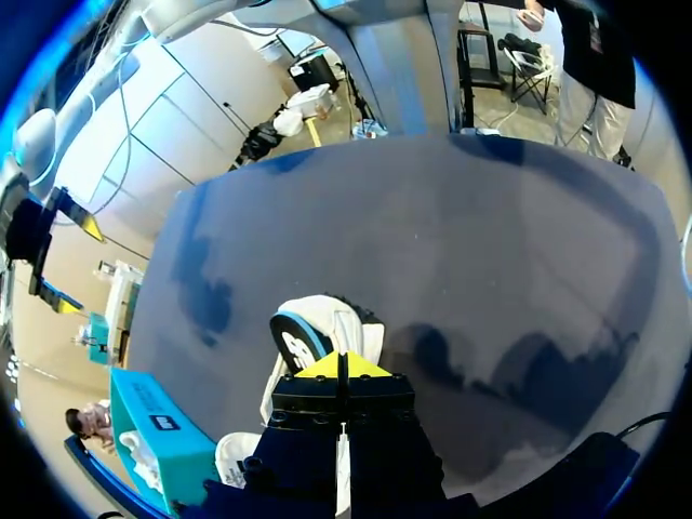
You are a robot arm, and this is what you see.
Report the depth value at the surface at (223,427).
28.7 cm.
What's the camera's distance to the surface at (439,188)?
30.8 cm.
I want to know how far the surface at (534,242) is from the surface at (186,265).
71.9 cm.
